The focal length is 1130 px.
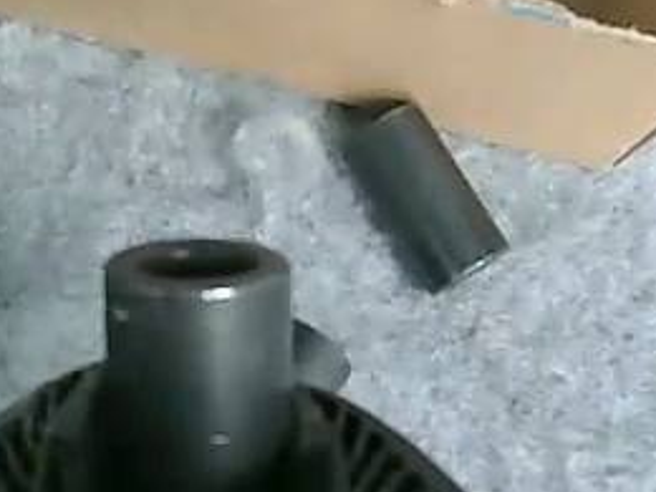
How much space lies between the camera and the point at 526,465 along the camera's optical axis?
225mm

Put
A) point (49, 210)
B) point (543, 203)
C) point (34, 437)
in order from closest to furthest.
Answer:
point (34, 437), point (49, 210), point (543, 203)

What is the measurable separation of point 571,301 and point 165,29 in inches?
3.95

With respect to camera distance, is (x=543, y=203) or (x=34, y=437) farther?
(x=543, y=203)

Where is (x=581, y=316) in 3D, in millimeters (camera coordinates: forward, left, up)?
(240, -52, -14)

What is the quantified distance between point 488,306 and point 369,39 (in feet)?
0.205

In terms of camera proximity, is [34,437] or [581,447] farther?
[581,447]

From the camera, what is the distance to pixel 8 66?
0.723ft

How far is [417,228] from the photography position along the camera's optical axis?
0.222 m

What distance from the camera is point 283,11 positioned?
20.0 centimetres

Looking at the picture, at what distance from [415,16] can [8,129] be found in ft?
0.267

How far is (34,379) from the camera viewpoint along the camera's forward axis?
0.666 feet

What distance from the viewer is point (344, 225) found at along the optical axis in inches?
9.05

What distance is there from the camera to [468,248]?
8.71 inches

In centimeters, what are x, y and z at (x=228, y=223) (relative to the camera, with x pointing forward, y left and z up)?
(22.3, 2.0, 0.4)

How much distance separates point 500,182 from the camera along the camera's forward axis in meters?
0.244

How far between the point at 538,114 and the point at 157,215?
0.254ft

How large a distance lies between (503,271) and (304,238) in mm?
43

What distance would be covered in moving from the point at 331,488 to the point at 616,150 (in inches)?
5.72

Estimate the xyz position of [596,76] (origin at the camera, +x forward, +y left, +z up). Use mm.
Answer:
(208, -49, 31)

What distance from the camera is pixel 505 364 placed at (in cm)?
23.1

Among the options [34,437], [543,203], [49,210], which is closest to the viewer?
[34,437]
